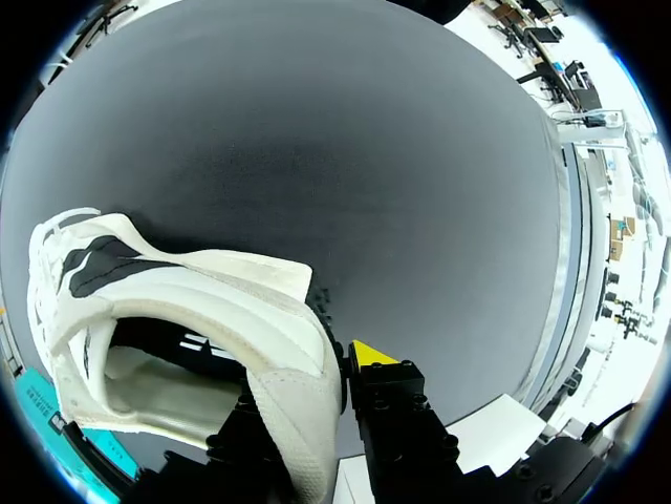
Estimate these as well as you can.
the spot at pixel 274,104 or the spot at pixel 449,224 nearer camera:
spot at pixel 274,104
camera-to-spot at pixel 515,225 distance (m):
0.236
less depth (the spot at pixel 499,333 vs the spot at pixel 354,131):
spot at pixel 354,131
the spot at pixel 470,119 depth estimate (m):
0.200
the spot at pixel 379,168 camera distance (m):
0.180
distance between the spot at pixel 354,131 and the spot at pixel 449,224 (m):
0.130
